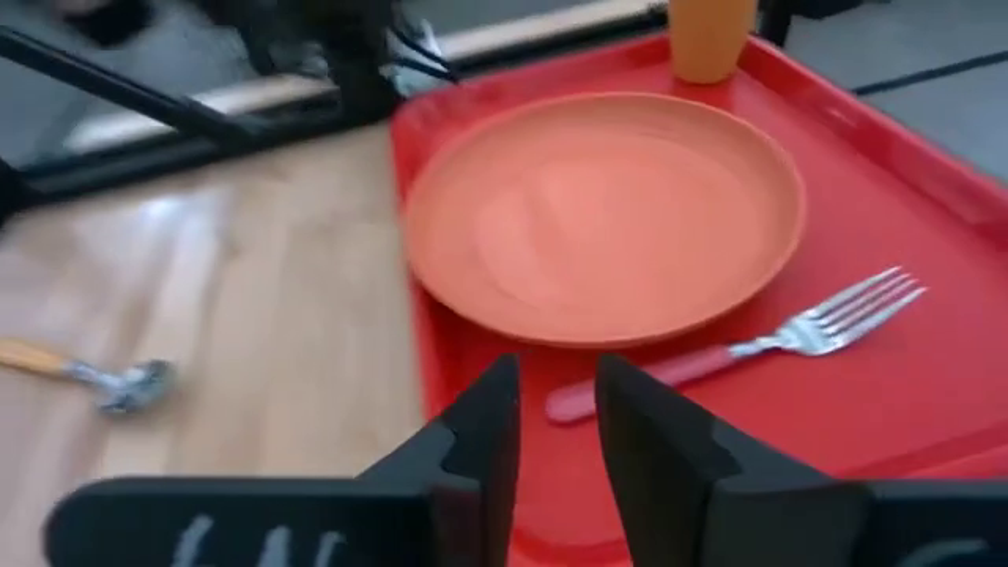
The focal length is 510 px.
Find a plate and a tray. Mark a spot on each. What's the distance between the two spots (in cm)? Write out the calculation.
Plate: at (604, 214), depth: about 35.4 cm
Tray: at (887, 410), depth: about 23.5 cm
Offset in the image plane: about 15.4 cm
Depth offset = 35.4 - 23.5 = 11.9 cm
Distance = sqrt(offset in the image plane^2 + depth offset^2) = sqrt(15.4^2 + 11.9^2) = 19.5 cm
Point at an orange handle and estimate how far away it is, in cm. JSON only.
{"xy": [29, 356], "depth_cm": 34.3}
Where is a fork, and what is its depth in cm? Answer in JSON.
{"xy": [841, 320], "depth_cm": 26.6}
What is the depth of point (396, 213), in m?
0.400
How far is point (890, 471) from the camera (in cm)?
21.2
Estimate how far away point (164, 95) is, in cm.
45.3
